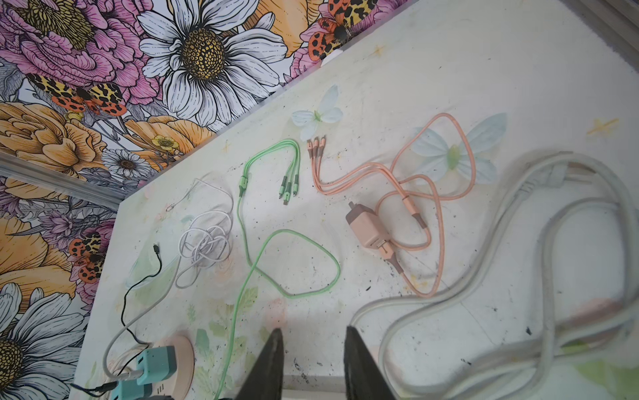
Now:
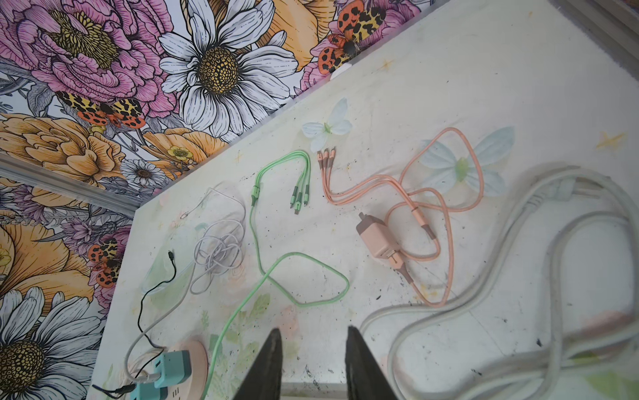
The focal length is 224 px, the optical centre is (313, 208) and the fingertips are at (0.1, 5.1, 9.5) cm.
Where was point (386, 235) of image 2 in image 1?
[377, 225]
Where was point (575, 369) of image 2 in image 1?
[566, 357]
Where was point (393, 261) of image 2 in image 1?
[383, 251]
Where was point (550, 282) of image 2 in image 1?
[542, 270]
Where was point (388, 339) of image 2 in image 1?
[378, 331]
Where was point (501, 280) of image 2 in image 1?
[492, 269]
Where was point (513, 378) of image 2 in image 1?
[506, 369]
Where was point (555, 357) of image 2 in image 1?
[548, 346]
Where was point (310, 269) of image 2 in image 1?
[299, 260]
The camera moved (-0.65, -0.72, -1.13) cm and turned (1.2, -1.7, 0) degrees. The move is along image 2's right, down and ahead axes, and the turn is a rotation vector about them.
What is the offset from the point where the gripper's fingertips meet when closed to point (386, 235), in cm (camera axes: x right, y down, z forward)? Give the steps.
Match in image 1: (377, 225)
Lens distortion: small
Corrected for the turn = (377, 225) rotated by (-1.2, 1.7, 0) degrees = (384, 230)
Disparity in y = 230 − 235 = -5 px, too small to triangulate
Estimated depth ≈ 27.4 cm
Right of the camera ≈ 9.0 cm
Down from the camera ≈ 3.1 cm
From the fingertips = (right, down, depth) − fingertips = (9.0, 3.1, 27.4) − (0.1, 5.1, 9.5) = (8.9, -2.0, 17.9) cm
Would closing now pinch that exact spot? no
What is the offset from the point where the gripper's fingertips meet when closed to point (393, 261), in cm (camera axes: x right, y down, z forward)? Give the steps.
Match in image 1: (383, 251)
Lens distortion: small
Corrected for the turn = (383, 251) rotated by (-1.2, 1.7, 0) degrees = (391, 256)
Disparity in y = 256 − 261 = -5 px, too small to triangulate
Estimated depth ≈ 27.8 cm
Right of the camera ≈ 9.9 cm
Down from the camera ≈ 6.1 cm
From the fingertips = (right, down, depth) − fingertips = (9.9, 6.1, 27.8) − (0.1, 5.1, 9.5) = (9.8, 1.0, 18.3) cm
Would closing now pinch that exact spot? no
